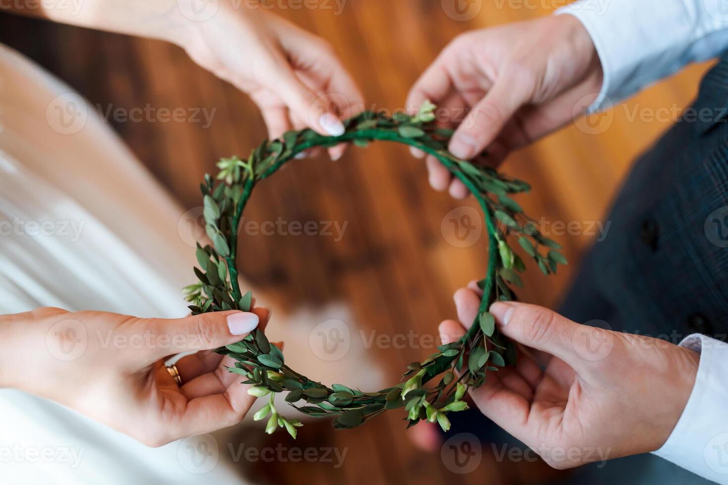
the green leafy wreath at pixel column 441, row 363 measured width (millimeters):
220
